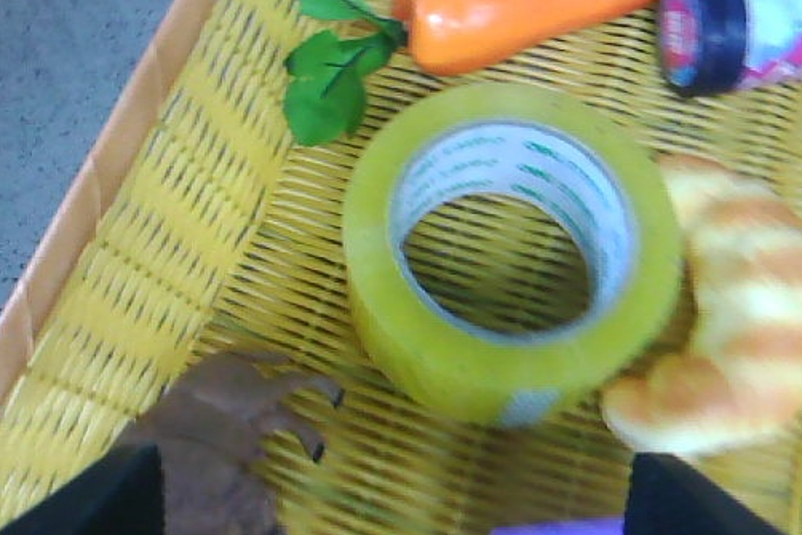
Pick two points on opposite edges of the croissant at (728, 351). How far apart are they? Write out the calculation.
Actual size ~ 9.9 cm
Opposite edges: (702, 457), (768, 190)
Size in pixels = sqrt((768 - 702)**2 + (457 - 190)**2) = 275 px
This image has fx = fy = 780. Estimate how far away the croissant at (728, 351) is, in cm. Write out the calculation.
Distance from the camera = focal length * actual size / size in pixels = 780 * 9.9 / 275 = 28.1 cm
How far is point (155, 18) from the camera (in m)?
0.36
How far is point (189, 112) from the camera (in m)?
0.26
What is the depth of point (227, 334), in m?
0.29
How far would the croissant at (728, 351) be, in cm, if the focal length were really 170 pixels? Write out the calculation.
Distance from the camera = focal length * actual size / size in pixels = 170 * 9.9 / 275 = 6.1 cm
